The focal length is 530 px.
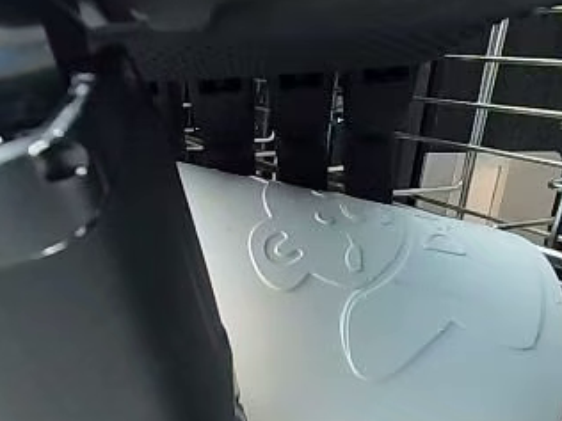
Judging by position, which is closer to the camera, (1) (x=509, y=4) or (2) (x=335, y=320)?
(1) (x=509, y=4)

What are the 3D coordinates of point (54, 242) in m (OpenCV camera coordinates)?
(-0.024, 0.003, 0.055)

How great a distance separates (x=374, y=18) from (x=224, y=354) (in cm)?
5.2

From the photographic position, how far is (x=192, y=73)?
0.085 m

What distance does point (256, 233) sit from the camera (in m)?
0.110

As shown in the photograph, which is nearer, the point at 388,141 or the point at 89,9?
the point at 89,9

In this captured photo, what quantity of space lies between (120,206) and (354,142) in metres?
0.091

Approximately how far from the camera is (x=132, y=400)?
65mm

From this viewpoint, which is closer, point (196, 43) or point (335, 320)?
point (196, 43)

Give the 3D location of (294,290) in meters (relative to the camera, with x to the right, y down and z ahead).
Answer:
(0.002, 0.016, 0.108)

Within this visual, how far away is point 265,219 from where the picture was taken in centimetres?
11.3

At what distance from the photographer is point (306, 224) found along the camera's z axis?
0.379 feet

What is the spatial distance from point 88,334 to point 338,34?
50mm

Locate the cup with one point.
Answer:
[379, 329]

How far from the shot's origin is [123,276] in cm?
6.0

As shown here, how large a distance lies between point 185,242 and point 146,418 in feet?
0.076

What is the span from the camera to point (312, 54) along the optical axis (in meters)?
0.082

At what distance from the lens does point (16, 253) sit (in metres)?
0.054
